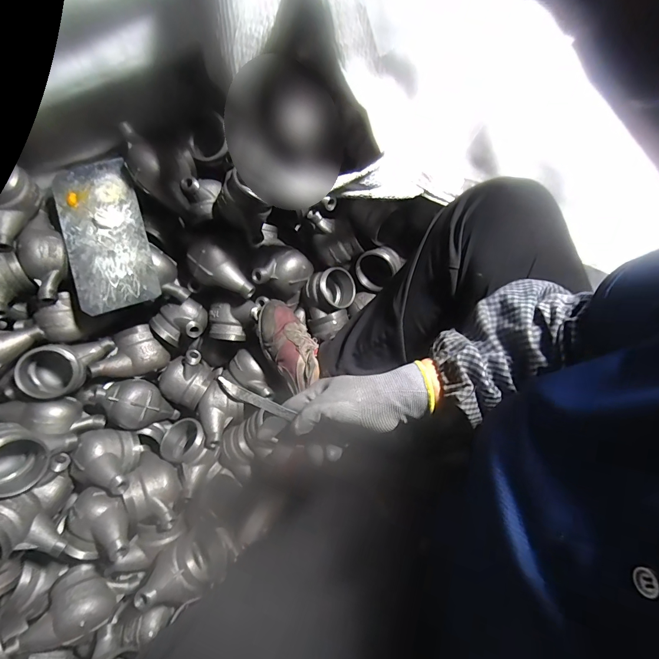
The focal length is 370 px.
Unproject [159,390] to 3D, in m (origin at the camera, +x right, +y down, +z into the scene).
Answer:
(-0.298, 0.107, 0.645)

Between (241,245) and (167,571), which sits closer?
(167,571)

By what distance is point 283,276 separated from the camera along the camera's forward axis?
2.023ft

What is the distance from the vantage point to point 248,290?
0.604 m

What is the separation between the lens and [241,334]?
64.7cm

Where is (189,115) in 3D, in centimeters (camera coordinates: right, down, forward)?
(-22.8, -34.9, 59.9)

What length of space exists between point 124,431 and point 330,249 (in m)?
0.460

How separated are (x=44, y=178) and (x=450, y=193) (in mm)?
637

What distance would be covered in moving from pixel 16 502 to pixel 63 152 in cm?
51.3

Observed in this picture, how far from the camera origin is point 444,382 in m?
0.348

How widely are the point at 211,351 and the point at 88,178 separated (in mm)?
340

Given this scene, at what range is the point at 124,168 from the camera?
57.2 centimetres

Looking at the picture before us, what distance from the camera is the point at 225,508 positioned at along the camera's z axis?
61.8 centimetres

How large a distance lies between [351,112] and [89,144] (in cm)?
42.2

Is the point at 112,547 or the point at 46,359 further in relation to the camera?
the point at 46,359

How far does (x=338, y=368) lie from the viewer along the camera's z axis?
21.02 inches

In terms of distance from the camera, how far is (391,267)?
65.1 cm

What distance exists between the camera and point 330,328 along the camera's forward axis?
67.1 centimetres

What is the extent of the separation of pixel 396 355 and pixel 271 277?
25.0 centimetres

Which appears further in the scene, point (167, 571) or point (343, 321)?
point (343, 321)

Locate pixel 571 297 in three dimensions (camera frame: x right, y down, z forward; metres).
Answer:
(0.229, -0.030, 0.349)
